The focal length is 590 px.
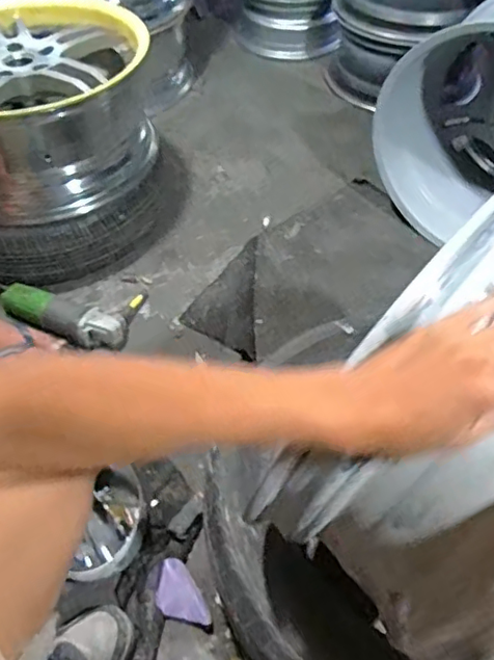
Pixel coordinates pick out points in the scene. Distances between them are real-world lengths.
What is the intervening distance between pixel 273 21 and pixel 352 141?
622 millimetres

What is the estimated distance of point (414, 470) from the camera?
472 millimetres

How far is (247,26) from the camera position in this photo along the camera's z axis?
179.4cm

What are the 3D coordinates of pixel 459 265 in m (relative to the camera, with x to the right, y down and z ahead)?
(0.161, -0.050, 0.462)

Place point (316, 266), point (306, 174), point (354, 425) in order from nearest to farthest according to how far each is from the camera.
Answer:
point (354, 425) < point (316, 266) < point (306, 174)

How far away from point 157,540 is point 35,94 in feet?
2.58

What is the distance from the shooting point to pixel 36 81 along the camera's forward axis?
103.7 centimetres

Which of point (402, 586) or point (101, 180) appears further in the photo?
point (101, 180)

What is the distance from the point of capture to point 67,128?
98.4cm

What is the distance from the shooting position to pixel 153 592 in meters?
0.81

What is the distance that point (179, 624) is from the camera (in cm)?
79.0

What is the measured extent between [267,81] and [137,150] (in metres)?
0.93

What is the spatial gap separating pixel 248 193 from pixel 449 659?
3.413 feet

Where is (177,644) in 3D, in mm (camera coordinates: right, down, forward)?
(-89, 397, 777)

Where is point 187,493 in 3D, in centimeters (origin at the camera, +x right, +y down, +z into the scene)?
(-9.3, 24.6, 91.6)

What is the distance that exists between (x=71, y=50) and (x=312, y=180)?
1.938 feet

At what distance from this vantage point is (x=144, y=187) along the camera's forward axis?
1187 millimetres

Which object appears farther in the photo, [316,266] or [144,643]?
[316,266]

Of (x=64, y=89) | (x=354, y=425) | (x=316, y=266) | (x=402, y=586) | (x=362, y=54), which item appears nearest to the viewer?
(x=354, y=425)

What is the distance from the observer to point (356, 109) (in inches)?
59.16

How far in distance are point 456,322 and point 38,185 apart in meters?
0.84

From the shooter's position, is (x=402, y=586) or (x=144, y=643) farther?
(x=144, y=643)

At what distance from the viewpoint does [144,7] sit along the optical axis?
4.696 feet
